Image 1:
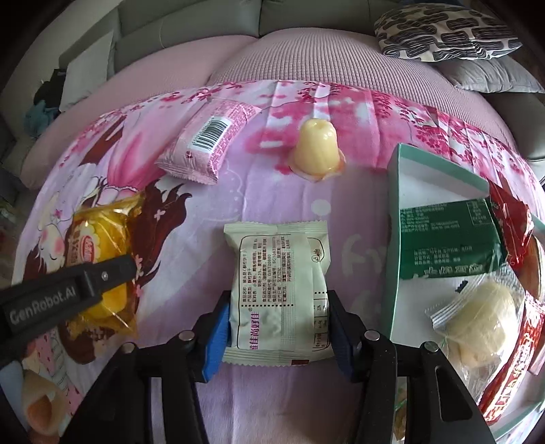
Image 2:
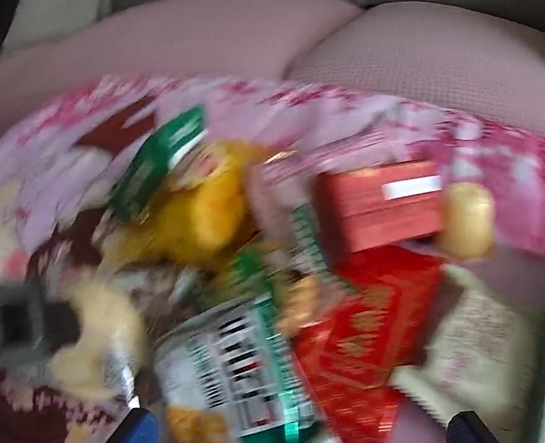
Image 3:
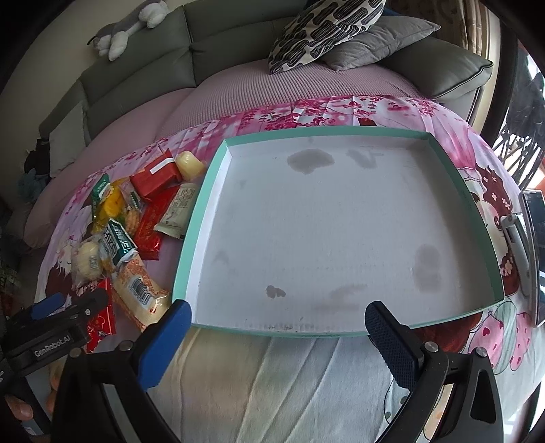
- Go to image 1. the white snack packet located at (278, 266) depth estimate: 0.109 meters
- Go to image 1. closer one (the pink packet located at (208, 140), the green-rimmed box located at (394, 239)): the green-rimmed box
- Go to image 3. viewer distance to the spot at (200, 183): 0.266 meters
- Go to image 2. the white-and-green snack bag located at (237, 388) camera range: 0.125 meters
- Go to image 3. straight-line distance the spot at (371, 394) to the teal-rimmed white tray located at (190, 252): 0.197 meters
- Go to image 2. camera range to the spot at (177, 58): 0.506 meters
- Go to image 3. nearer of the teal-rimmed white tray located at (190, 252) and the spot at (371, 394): the spot at (371, 394)
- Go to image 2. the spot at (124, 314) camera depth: 0.160 meters
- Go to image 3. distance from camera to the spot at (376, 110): 0.295 meters
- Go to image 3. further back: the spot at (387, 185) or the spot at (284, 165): the spot at (284, 165)
